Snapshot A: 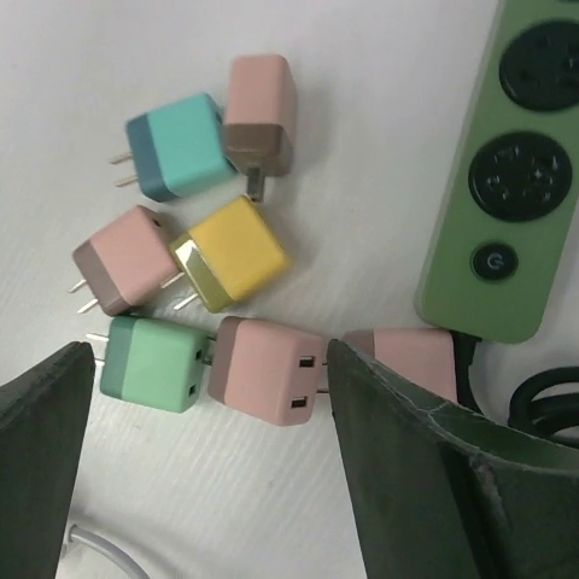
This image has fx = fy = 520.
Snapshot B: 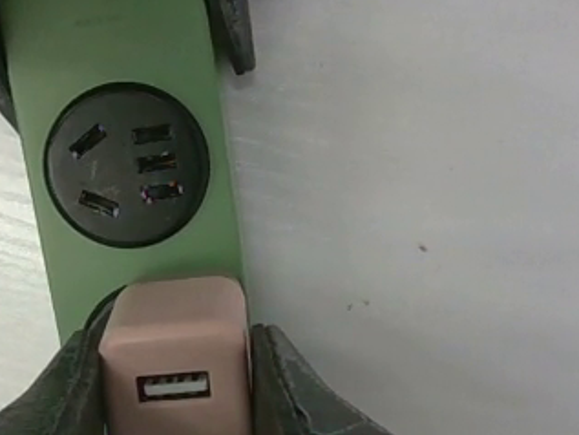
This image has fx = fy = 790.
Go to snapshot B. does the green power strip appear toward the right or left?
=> left
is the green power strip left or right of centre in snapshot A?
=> right
